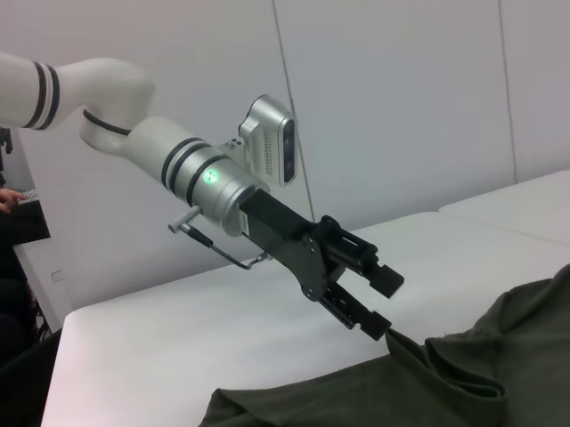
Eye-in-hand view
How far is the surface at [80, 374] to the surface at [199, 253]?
Approximately 13.3in.
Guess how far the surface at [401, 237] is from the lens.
Approximately 32.4in.
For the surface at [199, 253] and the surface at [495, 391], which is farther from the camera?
The surface at [199, 253].
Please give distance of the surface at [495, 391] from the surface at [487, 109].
Approximately 28.3in.
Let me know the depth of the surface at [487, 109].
Approximately 39.0in.
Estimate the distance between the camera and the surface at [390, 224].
Approximately 35.8in.
